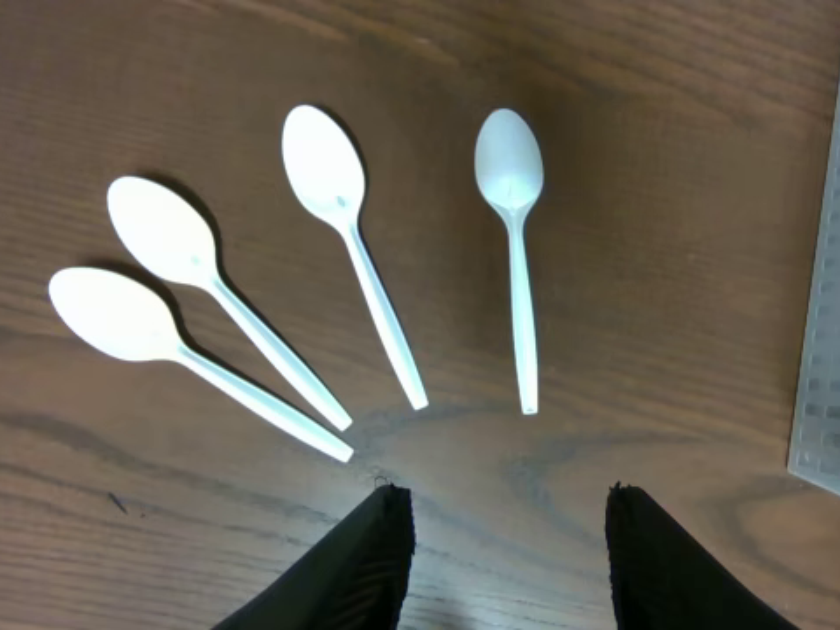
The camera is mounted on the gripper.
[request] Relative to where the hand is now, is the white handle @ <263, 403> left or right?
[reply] left
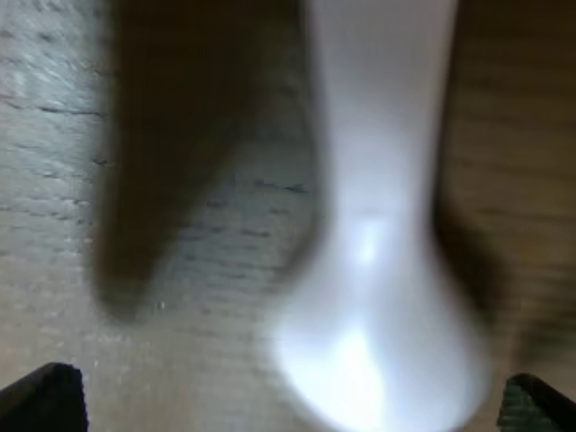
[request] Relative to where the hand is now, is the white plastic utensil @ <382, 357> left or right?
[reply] right
